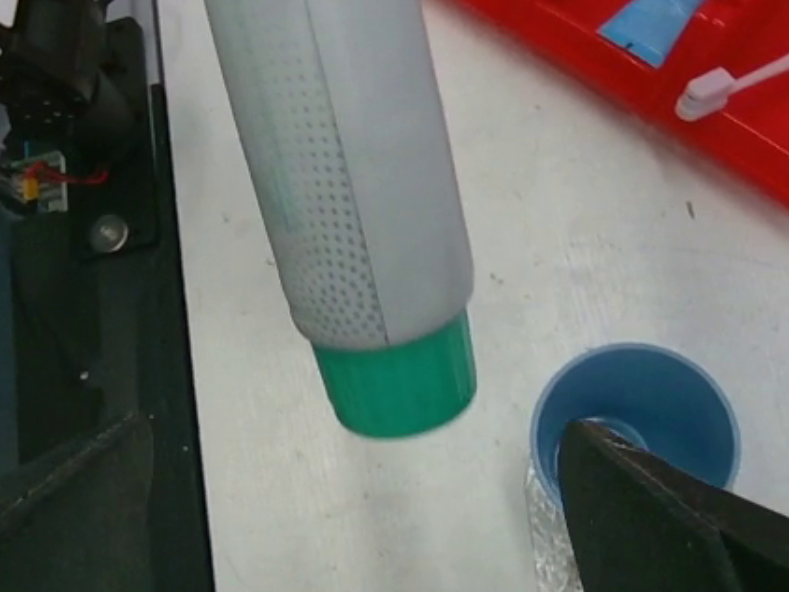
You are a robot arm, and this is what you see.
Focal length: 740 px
To reach the bright blue tube, the hand has to go right.
The remaining forward travel before the fingers are even with the bright blue tube is 14.4 inches.
